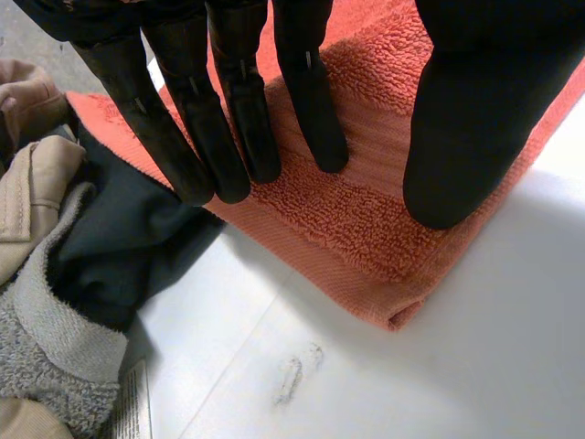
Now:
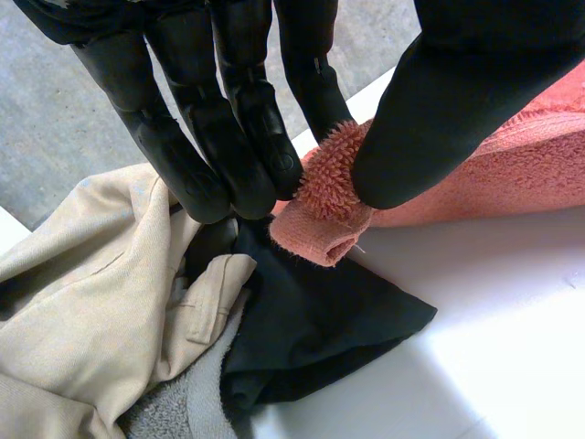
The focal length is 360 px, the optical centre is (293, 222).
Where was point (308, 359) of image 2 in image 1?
[167, 225]
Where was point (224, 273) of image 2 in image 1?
[31, 159]
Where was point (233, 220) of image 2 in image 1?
[64, 126]
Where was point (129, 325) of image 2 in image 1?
out of view
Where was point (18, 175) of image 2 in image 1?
out of view
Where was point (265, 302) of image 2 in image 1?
[106, 186]
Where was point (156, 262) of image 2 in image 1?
out of view
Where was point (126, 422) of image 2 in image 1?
out of view
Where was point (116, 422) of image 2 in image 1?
out of view
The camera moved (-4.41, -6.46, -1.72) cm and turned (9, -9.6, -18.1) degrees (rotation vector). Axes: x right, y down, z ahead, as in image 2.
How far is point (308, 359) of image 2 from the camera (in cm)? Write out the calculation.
In image 1: (167, 225)
Lens distortion: small
Without the rotation = (167, 225) rotated by (-9, 9.6, 18.1) degrees = (227, 251)
Disparity in y = 251 - 359 = -108 px
Pixels from centre = 251 - 222 = 29 px
Depth = (focal length · move down - pixels from centre · move ahead) / disparity = (360 · (-6.46) - 29 · (-1.72)) / (-108) = (-2325.6 - (-49.88)) / (-108) = -2275.72 / (-108) = 21.1 cm
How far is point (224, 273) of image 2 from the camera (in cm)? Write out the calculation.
In image 1: (31, 159)
Lens distortion: small
Without the rotation = (31, 159) rotated by (-9, 9.6, 18.1) degrees = (138, 159)
Disparity in y = 159 - 273 = -114 px
Pixels from centre = 159 - 222 = -63 px
Depth = (focal length · move down - pixels from centre · move ahead) / disparity = (360 · (-6.46) - (-63) · (-1.72)) / (-114) = (-2325.6 - 108.36) / (-114) = -2433.96 / (-114) = 21.4 cm
